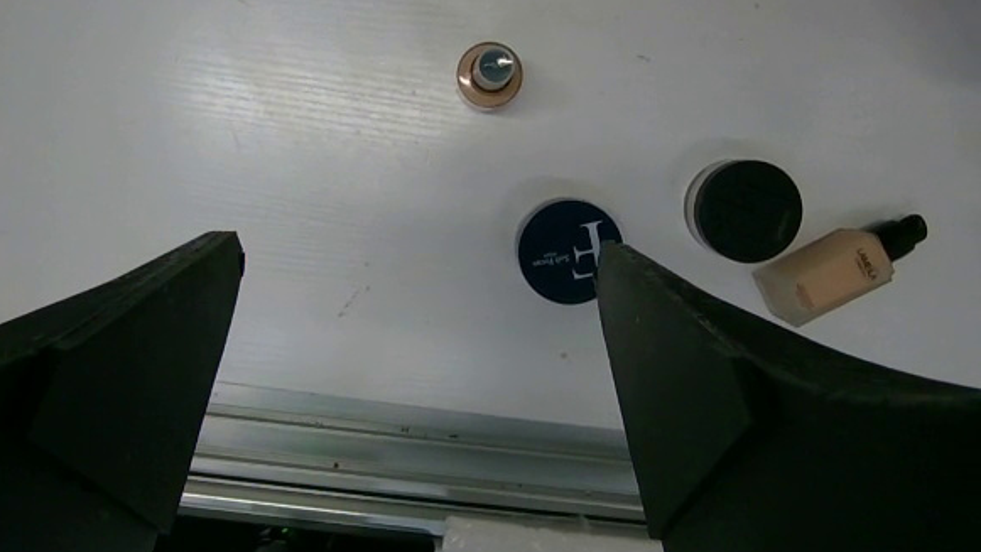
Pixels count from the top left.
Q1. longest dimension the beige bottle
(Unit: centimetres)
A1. 10

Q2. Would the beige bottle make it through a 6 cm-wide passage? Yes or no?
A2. Yes

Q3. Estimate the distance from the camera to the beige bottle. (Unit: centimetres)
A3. 39

